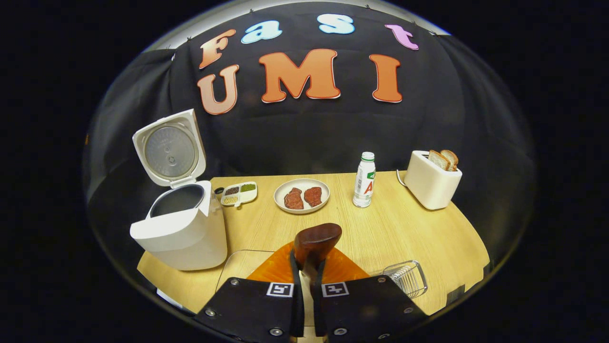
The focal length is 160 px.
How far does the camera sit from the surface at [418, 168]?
43.4 centimeters from the camera.
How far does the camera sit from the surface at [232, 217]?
46.9 centimeters from the camera.
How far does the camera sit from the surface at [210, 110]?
66.3 centimeters from the camera.
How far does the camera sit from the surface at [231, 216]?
47.4 centimeters from the camera.
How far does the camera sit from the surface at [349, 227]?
39.0 centimeters from the camera.
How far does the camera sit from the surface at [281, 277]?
8.0 centimeters from the camera.
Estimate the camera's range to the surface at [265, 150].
That's 77.1 centimeters.
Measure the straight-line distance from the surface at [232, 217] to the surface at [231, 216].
Somewhere around 1.0 centimeters.
